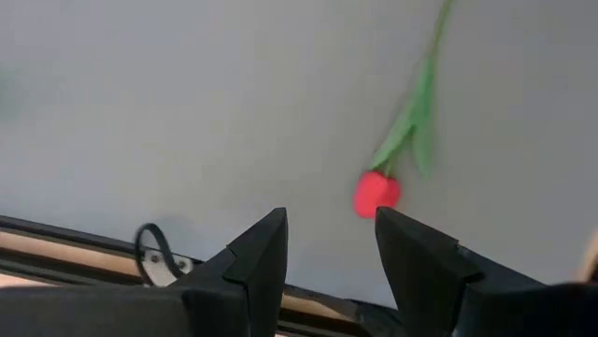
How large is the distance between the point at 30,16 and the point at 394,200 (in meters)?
0.386

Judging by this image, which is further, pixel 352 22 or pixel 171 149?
pixel 171 149

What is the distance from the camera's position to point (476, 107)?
264 mm

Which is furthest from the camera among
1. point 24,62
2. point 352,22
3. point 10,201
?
point 10,201

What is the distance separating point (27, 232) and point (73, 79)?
18.3cm

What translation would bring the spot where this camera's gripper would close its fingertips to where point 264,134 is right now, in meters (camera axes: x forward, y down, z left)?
(0.177, -0.054, 0.045)

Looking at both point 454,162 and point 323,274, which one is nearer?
point 454,162

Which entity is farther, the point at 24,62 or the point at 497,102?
the point at 24,62

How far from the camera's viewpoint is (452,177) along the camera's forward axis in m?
0.279

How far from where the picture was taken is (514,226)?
0.285m

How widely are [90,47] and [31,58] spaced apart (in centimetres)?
6.5

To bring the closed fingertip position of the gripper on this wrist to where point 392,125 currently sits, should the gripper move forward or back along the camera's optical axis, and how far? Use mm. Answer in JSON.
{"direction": "forward", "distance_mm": 164}

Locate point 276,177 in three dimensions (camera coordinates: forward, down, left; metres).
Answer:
(0.295, 0.005, 0.025)

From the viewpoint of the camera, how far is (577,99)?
0.258 meters

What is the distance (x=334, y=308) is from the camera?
29.4cm

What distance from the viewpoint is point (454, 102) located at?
264 mm

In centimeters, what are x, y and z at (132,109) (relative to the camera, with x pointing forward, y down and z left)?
(29.4, -6.1, 16.6)

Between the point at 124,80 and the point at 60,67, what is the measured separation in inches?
2.67

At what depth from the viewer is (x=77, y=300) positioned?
34 millimetres

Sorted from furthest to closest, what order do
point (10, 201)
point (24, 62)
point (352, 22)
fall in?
point (10, 201) → point (24, 62) → point (352, 22)

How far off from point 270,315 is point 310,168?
21.0 centimetres

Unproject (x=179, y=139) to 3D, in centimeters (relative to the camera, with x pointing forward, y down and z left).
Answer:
(29.7, -3.1, 11.9)

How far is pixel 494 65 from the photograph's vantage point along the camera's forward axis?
0.256 metres

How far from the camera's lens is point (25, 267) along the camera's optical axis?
342 mm

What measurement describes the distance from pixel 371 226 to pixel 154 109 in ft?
0.784

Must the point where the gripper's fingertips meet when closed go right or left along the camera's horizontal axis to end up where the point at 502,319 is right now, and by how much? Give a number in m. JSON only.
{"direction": "right", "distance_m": 0.022}

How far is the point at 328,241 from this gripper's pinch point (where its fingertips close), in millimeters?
200
